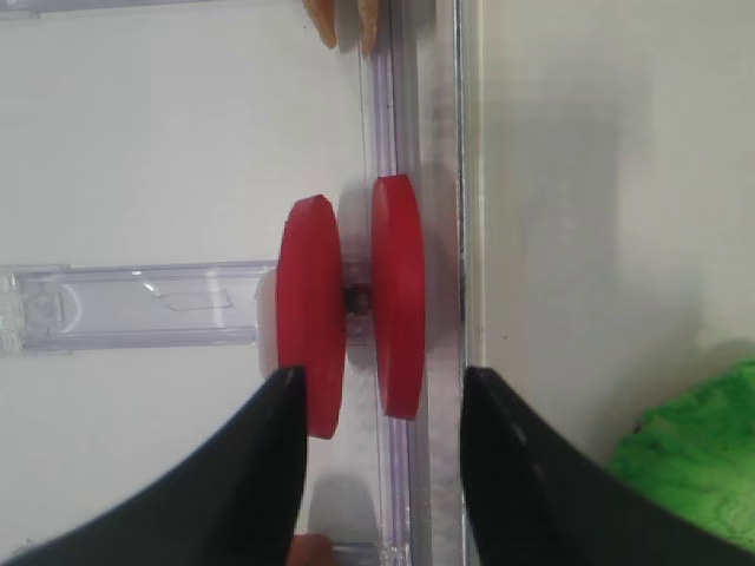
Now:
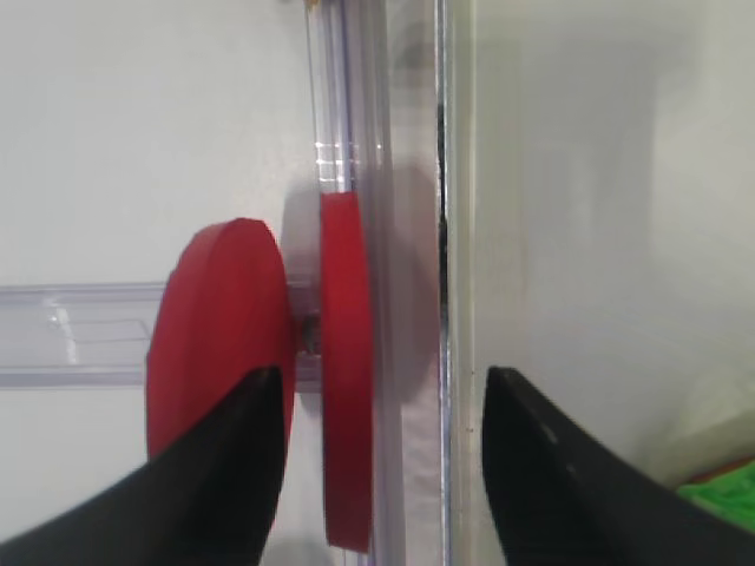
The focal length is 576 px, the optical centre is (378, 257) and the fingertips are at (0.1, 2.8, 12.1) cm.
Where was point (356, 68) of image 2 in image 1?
[398, 101]
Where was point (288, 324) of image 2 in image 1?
[342, 292]
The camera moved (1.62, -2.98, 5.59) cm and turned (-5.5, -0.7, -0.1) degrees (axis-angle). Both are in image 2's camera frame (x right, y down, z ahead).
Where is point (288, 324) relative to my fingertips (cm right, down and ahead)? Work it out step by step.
Match in image 1: (342, 292)
Lens distortion: small
With the camera's turn undone = (342, 292) rotated by (5.5, 0.7, 0.1) degrees = (349, 237)
Shift in y = 237 - 324 = -87 px
Pixels from centre = 237 - 257 = -20 px
Depth = (focal length * move down - pixels from centre * move ahead) / shift = (576 * (-2.98) - (-20) * 5.59) / (-87) = (-1716.48 - (-111.8)) / (-87) = -1604.68 / (-87) = 18.4 cm
Right of the camera = (x - centre x) * depth / focal length = (288 - 378) * 18.4 / 576 = -2.9 cm
Down from the camera = (y - centre y) * depth / focal length = (324 - 257) * 18.4 / 576 = 2.1 cm
Offset = (right, down, depth) - fingertips = (-2.9, 2.1, 18.4) - (0.1, 2.8, 12.1) = (-3.0, -0.7, 6.3) cm
Would closing now pinch that exact spot? no
